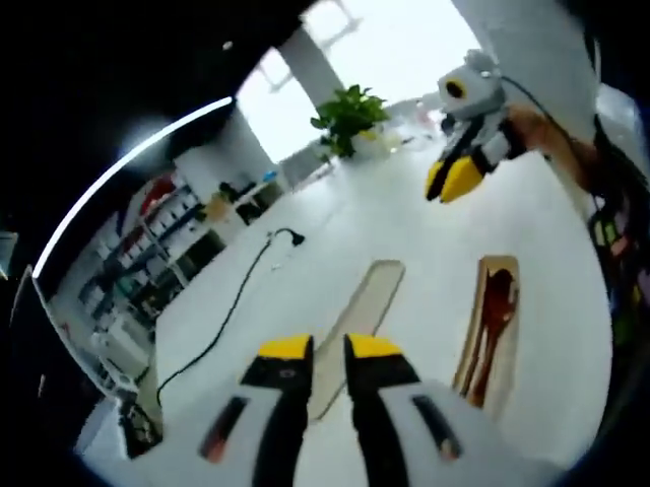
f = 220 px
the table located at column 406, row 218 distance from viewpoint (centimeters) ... 37.5
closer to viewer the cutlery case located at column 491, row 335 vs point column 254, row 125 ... cutlery case located at column 491, row 335
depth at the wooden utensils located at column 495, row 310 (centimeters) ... 14.9
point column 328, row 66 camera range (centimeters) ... 204.6
